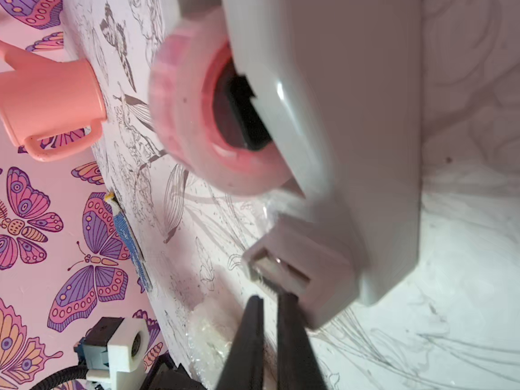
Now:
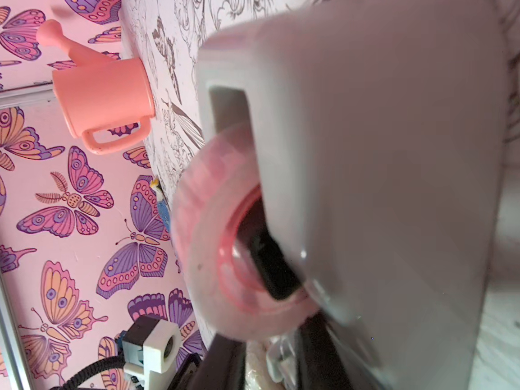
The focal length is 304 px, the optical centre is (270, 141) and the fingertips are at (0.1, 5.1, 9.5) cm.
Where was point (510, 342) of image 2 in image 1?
[444, 181]
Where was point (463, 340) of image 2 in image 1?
[412, 198]
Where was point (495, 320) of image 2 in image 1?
[432, 166]
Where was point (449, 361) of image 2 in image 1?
[403, 224]
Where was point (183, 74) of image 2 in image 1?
[136, 56]
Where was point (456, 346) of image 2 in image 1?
[407, 206]
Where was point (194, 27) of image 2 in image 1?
[146, 0]
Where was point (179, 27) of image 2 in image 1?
[130, 6]
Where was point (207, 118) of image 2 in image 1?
[173, 10]
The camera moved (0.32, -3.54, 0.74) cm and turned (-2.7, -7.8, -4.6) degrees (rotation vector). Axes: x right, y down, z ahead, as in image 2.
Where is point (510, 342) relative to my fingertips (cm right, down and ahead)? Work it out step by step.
Same point in image 1: (444, 181)
Lens distortion: small
Corrected for the turn = (444, 181) rotated by (2.7, 7.8, 4.6) degrees = (499, 186)
Parallax in y = 186 - 342 = -156 px
Pixels from centre = 186 - 141 = 45 px
Depth = (focal length * move down - pixels from centre * move ahead) / parallax = (304 * (-3.54) - 45 * 0.74) / (-156) = (-1076.16 - 33.3) / (-156) = -1109.46 / (-156) = 7.1 cm
Right of the camera: about 5.6 cm
Down from the camera: about 4.4 cm
From the fingertips = (right, down, depth) - fingertips = (5.6, 4.4, 7.1) - (0.1, 5.1, 9.5) = (5.5, -0.7, -2.4) cm
Between the fingers? no
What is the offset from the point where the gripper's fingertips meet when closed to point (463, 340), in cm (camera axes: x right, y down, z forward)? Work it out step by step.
Same point in image 1: (412, 198)
Lens distortion: small
Corrected for the turn = (412, 198) rotated by (2.7, 7.8, 4.6) degrees = (460, 201)
Parallax in y = 201 - 340 = -139 px
Pixels from centre = 201 - 141 = 60 px
Depth = (focal length * move down - pixels from centre * move ahead) / parallax = (304 * (-3.54) - 60 * 0.74) / (-139) = (-1076.16 - 44.4) / (-139) = -1120.56 / (-139) = 8.1 cm
Right of the camera: about 5.2 cm
Down from the camera: about 4.9 cm
From the fingertips = (right, down, depth) - fingertips = (5.2, 4.9, 8.1) - (0.1, 5.1, 9.5) = (5.1, -0.2, -1.4) cm
Between the fingers? no
